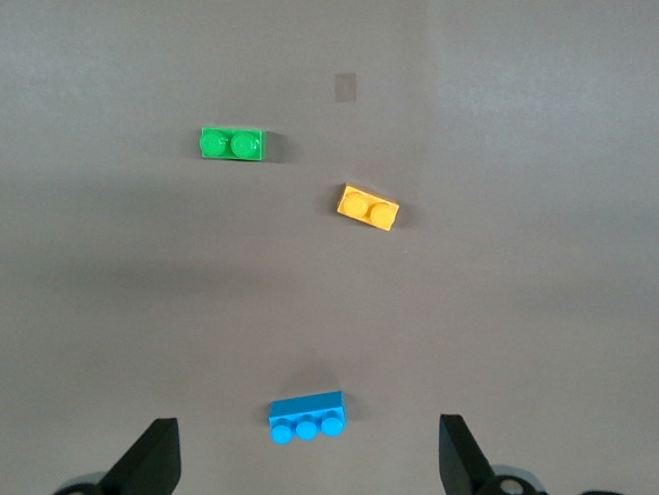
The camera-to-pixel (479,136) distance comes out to 50.2 cm.
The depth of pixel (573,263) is 53.9 cm.
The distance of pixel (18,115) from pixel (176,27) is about 20.4 cm.
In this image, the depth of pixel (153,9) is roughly 47.2 cm.
